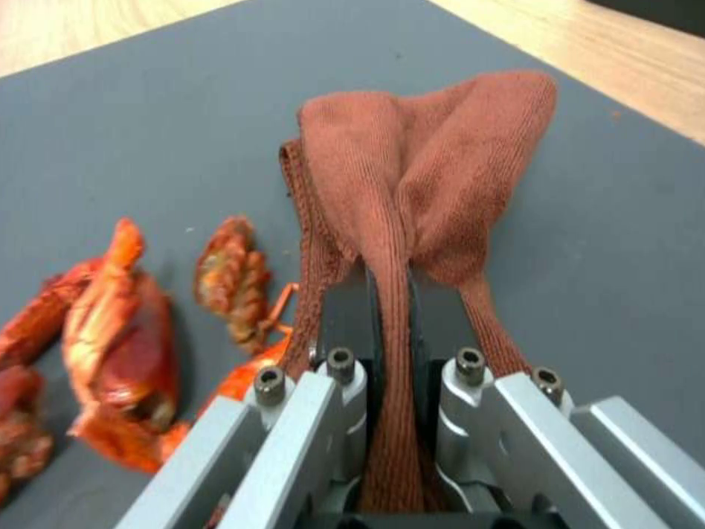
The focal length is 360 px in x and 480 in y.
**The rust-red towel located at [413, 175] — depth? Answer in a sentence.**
Along the camera's viewing axis, the rust-red towel located at [413, 175] is 151 millimetres out.

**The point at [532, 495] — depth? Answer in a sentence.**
Along the camera's viewing axis, the point at [532, 495] is 68 millimetres out.

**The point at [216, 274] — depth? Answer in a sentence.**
Along the camera's viewing axis, the point at [216, 274] is 144 millimetres out.

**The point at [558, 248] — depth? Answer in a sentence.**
Along the camera's viewing axis, the point at [558, 248] is 156 millimetres out.

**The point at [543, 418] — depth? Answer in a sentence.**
Along the camera's viewing axis, the point at [543, 418] is 69 millimetres out.

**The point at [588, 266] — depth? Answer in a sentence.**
Along the camera's viewing axis, the point at [588, 266] is 149 millimetres out.

